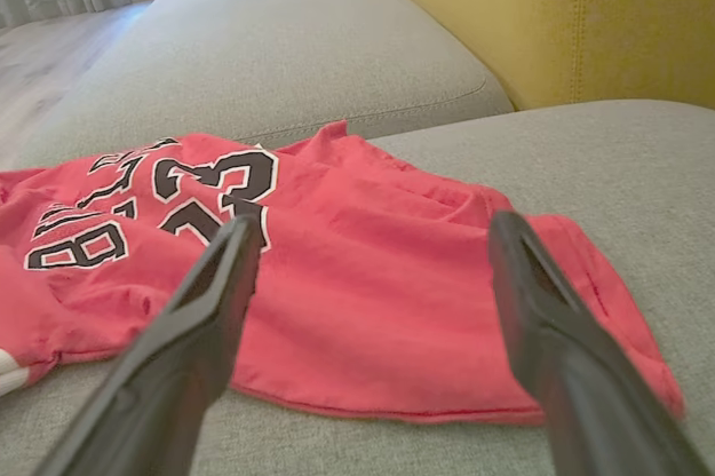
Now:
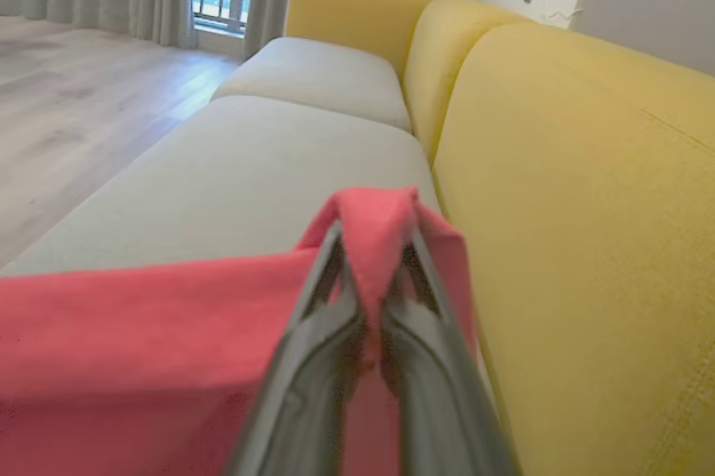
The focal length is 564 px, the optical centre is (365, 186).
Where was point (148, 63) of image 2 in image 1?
[92, 28]
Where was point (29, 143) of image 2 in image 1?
[21, 117]
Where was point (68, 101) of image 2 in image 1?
[37, 78]
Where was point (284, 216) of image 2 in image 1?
[258, 14]
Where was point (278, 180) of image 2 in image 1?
[243, 1]
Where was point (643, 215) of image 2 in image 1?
out of view
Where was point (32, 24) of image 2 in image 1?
out of view
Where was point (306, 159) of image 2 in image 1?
out of view
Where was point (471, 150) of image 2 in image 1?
out of view
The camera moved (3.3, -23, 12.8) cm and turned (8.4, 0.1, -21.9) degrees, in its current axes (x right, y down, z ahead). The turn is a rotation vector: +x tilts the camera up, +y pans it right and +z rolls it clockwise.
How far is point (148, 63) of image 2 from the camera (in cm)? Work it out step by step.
Match in image 1: (92, 28)
Lens distortion: small
Without the rotation = (92, 28) rotated by (-8.4, -0.1, 21.9) degrees = (162, 26)
Shift in y = 26 - 63 = -37 px
Pixels from centre = 26 - 186 = -160 px
Depth = (focal length * move down - pixels from centre * move ahead) / shift = (564 * (-23) - (-160) * 12.8) / (-37) = (-12972 - (-2048)) / (-37) = -10924 / (-37) = 295.2 cm
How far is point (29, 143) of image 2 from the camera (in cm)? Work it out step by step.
Match in image 1: (21, 117)
Lens distortion: small
Without the rotation = (21, 117) rotated by (-8.4, -0.1, 21.9) degrees = (62, 77)
Shift in y = 77 - 143 = -66 px
Pixels from centre = 77 - 186 = -109 px
Depth = (focal length * move down - pixels from centre * move ahead) / shift = (564 * (-23) - (-109) * 12.8) / (-66) = (-12972 - (-1395.2)) / (-66) = -11576.8 / (-66) = 175.4 cm
